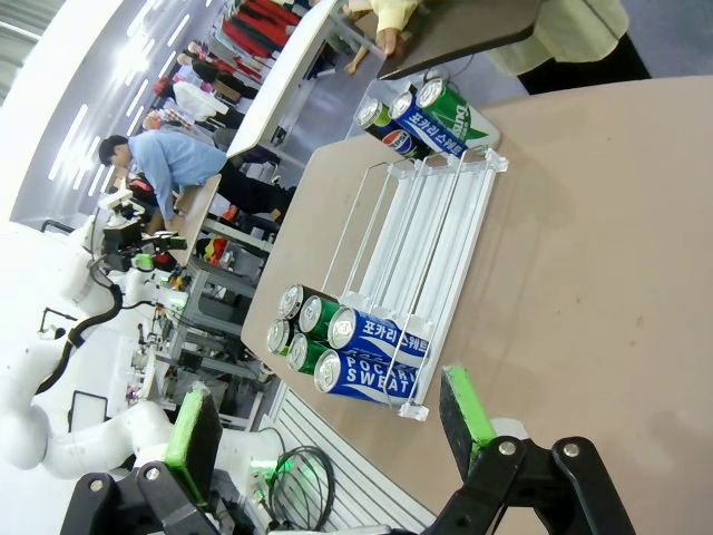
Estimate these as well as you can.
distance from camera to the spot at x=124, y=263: 688 mm
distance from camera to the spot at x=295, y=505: 879 mm
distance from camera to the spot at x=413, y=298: 588 mm
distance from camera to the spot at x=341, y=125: 3295 mm
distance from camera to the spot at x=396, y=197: 716 mm
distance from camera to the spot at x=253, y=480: 927 mm
